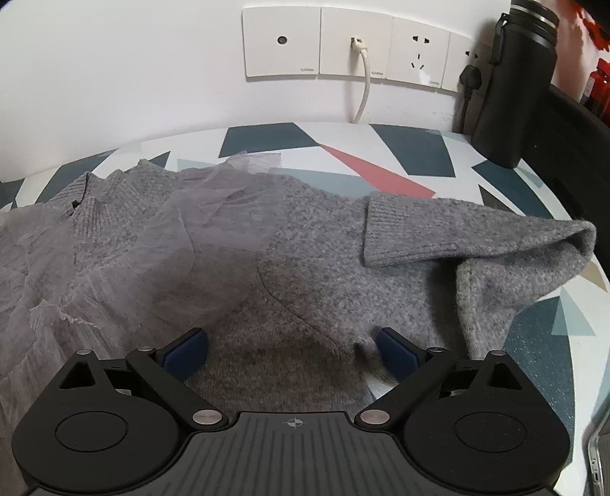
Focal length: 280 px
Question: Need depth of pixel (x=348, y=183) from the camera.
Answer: roughly 249 mm

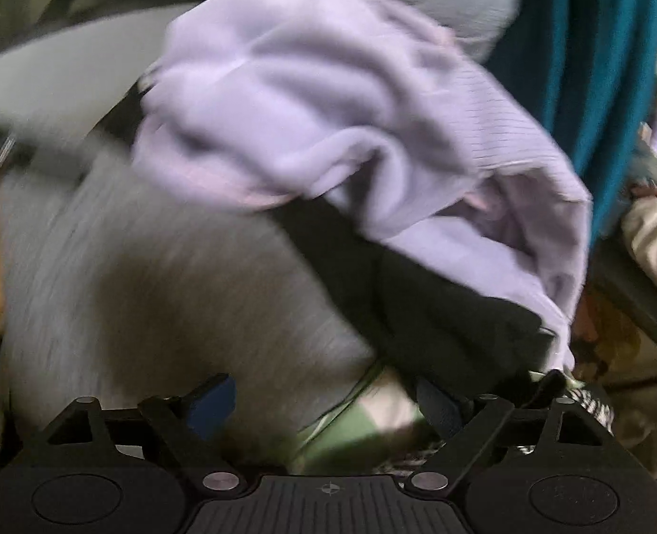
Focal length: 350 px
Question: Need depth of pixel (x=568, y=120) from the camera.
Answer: roughly 256 mm

